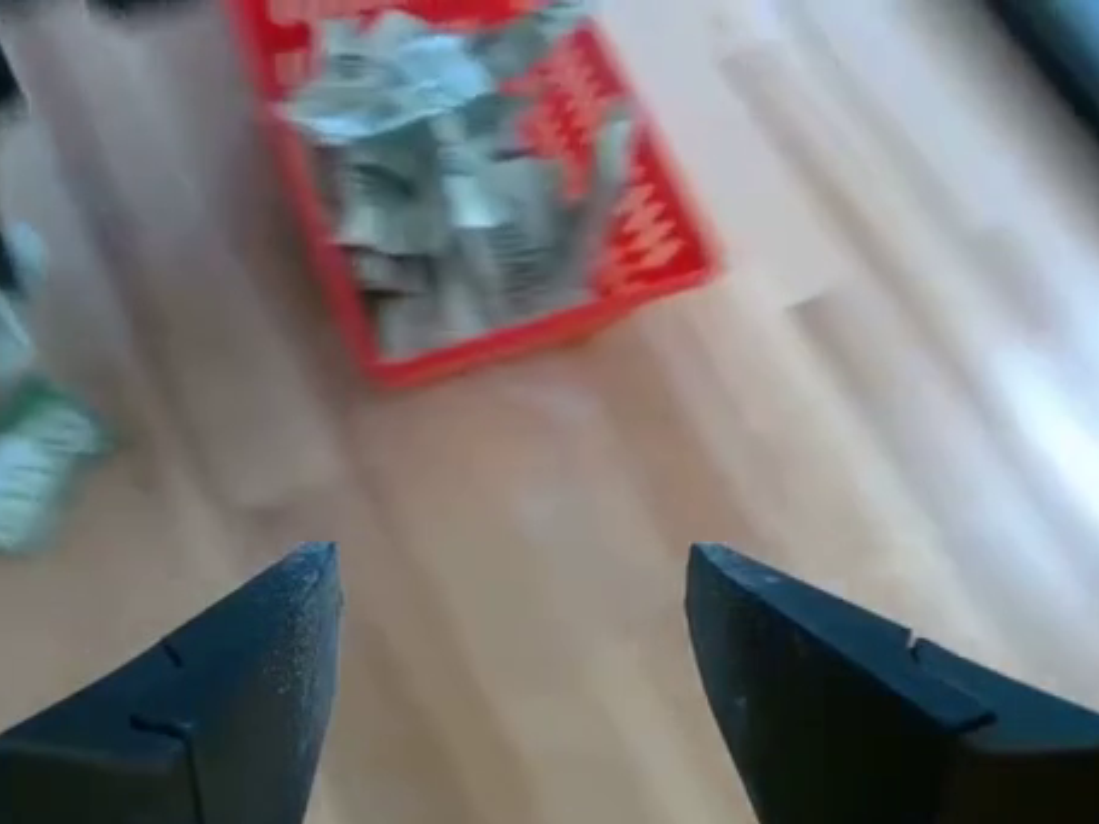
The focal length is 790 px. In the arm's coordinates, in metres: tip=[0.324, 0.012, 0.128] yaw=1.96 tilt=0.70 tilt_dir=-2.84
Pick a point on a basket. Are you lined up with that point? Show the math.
Basket: pixel (474, 167)
Going straight down, the gripper lands at: (450, 651)
Offset right in the image ≈ 0.004 m
Offset up in the image ≈ 0.142 m
Image right, in the arm's axes = (cos(yaw), sin(yaw)) = (cos(1.96), sin(1.96)) = (-0.379, 0.925)
Image up, in the arm's axes = (-sin(yaw), cos(yaw)) = (-0.925, -0.379)
Move = offset right · image right + offset up · image up = 0.004 · (-0.379, 0.925) + 0.142 · (-0.925, -0.379) = (-0.133, -0.050) m
Goal = tip + move = (0.324, 0.012) + (-0.133, -0.050) = (0.191, -0.038) m
Distance to move = √((-0.133)² + (-0.050)²) = 0.142 m
Lined up (within 0.02 m)? 0.142 ≥ 0.02, so no
